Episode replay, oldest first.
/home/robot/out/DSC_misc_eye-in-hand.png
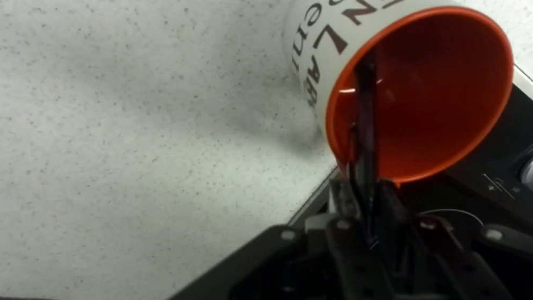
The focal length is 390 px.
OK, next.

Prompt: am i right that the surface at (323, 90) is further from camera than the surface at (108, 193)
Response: no

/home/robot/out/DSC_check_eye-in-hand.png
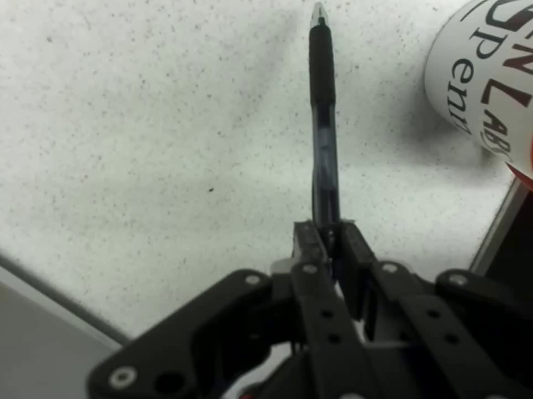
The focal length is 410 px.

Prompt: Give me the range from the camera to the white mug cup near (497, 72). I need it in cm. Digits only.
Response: 19.9

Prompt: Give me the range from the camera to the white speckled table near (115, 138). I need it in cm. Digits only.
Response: 24.7

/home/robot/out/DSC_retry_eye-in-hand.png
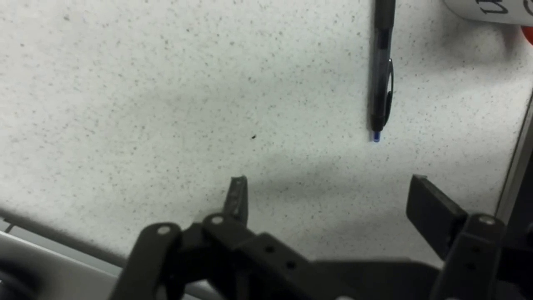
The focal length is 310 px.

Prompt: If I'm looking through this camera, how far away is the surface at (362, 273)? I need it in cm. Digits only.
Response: 9.0

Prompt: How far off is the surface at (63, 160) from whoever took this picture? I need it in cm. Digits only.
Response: 20.1

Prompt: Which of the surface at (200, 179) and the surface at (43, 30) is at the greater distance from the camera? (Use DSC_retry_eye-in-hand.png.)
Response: surface at (200, 179)

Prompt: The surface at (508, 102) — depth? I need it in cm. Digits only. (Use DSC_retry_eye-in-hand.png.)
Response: 24.5

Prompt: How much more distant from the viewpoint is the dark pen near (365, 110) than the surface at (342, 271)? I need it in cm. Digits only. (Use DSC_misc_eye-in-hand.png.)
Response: 6.9

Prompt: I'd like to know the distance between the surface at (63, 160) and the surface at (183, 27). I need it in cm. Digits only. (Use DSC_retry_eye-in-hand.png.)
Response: 11.8

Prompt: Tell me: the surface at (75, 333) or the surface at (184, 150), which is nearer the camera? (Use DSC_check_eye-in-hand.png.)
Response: surface at (184, 150)

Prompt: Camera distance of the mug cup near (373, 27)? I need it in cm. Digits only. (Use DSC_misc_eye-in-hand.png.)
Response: 14.6

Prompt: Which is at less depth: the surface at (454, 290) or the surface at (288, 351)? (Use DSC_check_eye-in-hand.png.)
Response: surface at (454, 290)

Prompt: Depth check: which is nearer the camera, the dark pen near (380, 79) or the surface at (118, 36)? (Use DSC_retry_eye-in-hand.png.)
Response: surface at (118, 36)

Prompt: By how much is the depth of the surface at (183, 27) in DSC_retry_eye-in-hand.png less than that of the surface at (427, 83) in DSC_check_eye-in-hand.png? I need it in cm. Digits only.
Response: 7.8

